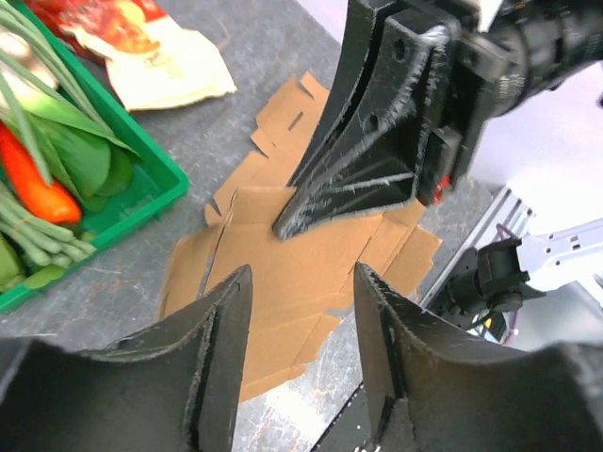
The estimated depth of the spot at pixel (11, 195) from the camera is 40.7 centimetres.
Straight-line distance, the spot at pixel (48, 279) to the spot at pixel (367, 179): 32.8 centimetres.
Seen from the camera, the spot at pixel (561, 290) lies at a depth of 70.1 centimetres.
